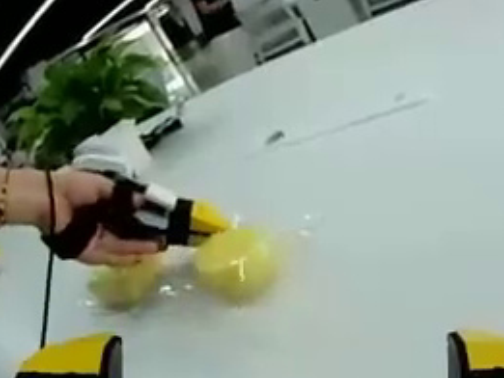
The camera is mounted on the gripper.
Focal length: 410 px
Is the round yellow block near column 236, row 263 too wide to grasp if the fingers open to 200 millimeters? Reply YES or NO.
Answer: NO.
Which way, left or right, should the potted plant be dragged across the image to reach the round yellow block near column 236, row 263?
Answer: Right.
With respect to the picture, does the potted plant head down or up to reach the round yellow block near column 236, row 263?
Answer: Down.
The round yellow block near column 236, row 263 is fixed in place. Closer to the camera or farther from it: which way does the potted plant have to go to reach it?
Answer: Closer.
